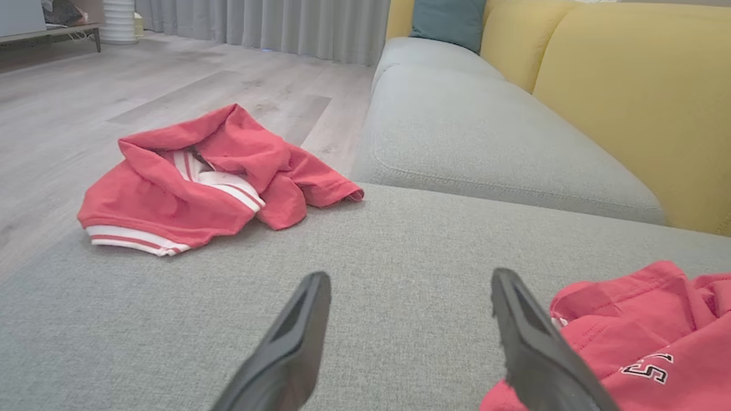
The estimated length of the garment at (210, 172) is twenty centimetres.
